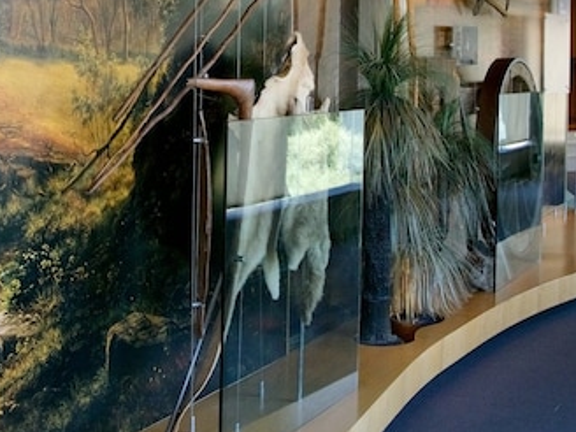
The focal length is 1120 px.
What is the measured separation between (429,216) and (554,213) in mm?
3407

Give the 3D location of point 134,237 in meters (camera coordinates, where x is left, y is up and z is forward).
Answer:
(0.59, -0.08, 4.31)

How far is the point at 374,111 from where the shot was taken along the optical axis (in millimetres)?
5751

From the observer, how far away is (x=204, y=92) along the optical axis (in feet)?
15.0

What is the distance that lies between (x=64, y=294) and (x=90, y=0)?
1.04 metres

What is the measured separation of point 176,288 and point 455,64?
4202 mm

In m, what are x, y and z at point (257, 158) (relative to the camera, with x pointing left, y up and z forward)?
(0.11, 0.20, 3.95)

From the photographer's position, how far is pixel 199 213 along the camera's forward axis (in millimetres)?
4623

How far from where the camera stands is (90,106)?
3967mm

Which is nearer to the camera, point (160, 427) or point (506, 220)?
point (160, 427)

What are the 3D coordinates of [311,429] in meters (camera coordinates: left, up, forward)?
(-0.09, -0.83, 4.50)

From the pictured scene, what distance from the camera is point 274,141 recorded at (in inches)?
161

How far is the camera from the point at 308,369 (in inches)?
179

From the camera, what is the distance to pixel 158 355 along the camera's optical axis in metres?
4.53

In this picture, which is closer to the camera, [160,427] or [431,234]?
[160,427]

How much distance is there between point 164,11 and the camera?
434 centimetres

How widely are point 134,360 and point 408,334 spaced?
2.01 meters

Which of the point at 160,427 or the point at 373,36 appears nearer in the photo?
the point at 160,427

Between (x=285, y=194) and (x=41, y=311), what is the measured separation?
3.29ft

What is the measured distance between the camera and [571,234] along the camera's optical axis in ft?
31.4

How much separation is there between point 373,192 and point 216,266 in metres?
1.37
